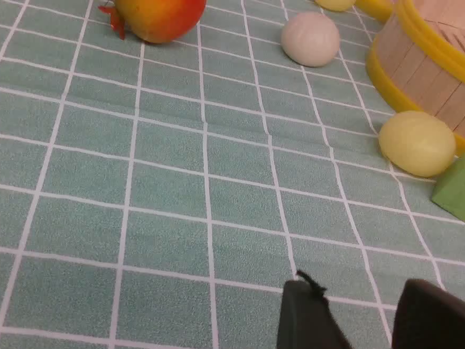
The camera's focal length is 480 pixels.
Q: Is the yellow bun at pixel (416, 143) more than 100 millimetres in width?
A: no
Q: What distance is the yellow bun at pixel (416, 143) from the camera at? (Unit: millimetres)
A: approximately 333 millimetres
